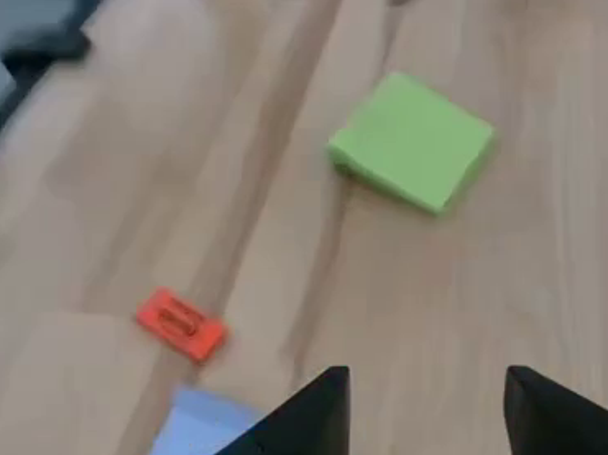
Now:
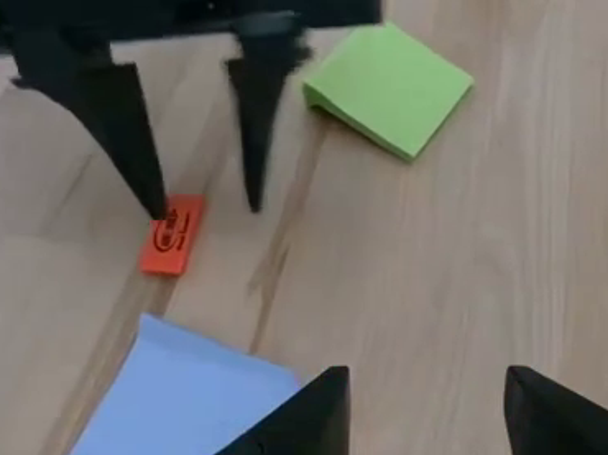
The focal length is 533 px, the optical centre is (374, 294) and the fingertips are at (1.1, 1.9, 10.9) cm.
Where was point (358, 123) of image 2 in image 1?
[383, 181]
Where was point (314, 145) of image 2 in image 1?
[339, 205]
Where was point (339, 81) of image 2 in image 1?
[362, 140]
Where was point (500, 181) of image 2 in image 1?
[528, 230]
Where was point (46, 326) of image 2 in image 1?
[84, 400]
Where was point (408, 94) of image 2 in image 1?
[430, 147]
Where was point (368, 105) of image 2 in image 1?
[392, 161]
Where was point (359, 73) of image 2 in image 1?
[381, 130]
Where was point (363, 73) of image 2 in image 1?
[385, 130]
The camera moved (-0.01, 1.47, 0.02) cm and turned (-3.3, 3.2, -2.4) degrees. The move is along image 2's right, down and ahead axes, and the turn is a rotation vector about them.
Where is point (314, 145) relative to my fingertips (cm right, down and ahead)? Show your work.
Same point in image 1: (339, 205)
Lens distortion: small
Without the rotation = (339, 205) rotated by (3.3, -3.2, 2.4) degrees = (313, 171)
Shift in y = 171 - 145 = 26 px
Pixels from centre = 171 - 294 = -123 px
Depth = (focal length * move down - pixels from centre * move ahead) / shift = (533 * 1.47 - (-123) * 0.02) / 26 = (783.51 - (-2.46)) / 26 = 785.97 / 26 = 30.2 cm
Right of the camera = (x - centre x) * depth / focal length = (314 - 374) * 30.2 / 533 = -3.4 cm
Down from the camera = (y - centre y) * depth / focal length = (145 - 294) * 30.2 / 533 = -8.4 cm
From the fingertips = (right, down, depth) - fingertips = (-3.4, -8.4, 30.2) - (1.1, 1.9, 10.9) = (-4.5, -10.3, 19.3) cm
Is that point where the fingertips would close? no
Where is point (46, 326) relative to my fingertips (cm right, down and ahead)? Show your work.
Same point in image 1: (84, 400)
Lens distortion: small
Without the rotation = (84, 400) rotated by (3.3, -3.2, 2.4) degrees = (43, 358)
Shift in y = 358 - 326 = 32 px
Pixels from centre = 358 - 294 = 64 px
Depth = (focal length * move down - pixels from centre * move ahead) / shift = (533 * 1.47 - 64 * 0.02) / 32 = (783.51 - 1.28) / 32 = 782.23 / 32 = 24.4 cm
Right of the camera = (x - centre x) * depth / focal length = (46 - 374) * 24.4 / 533 = -15.0 cm
Down from the camera = (y - centre y) * depth / focal length = (326 - 294) * 24.4 / 533 = 1.5 cm
From the fingertips = (right, down, depth) - fingertips = (-15.0, 1.5, 24.4) - (1.1, 1.9, 10.9) = (-16.1, -0.4, 13.5) cm
Is that point where the fingertips would close? no
